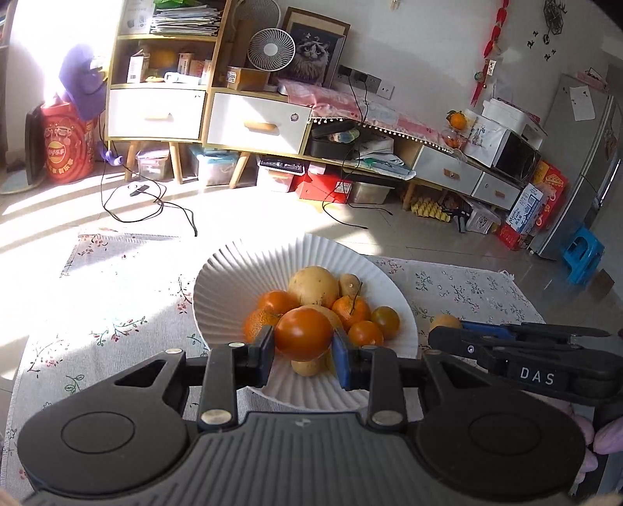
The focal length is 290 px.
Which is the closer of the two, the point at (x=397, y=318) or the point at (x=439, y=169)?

The point at (x=397, y=318) is the nearer one.

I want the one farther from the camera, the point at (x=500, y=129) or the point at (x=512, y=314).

My answer is the point at (x=500, y=129).

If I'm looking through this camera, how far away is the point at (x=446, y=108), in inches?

Roughly 48.9 in.

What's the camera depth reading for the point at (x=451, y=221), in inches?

Approximately 58.2 in.

